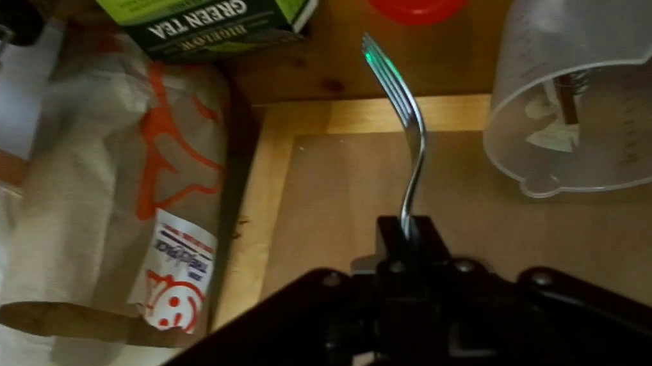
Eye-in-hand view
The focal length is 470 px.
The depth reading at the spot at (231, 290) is 41 cm.
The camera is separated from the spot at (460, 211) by 39 cm.
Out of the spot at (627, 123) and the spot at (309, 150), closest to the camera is the spot at (627, 123).
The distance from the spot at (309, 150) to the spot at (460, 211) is 16 cm.
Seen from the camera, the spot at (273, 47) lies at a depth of 45 cm.
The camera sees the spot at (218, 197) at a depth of 42 cm.
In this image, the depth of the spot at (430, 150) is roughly 43 cm.
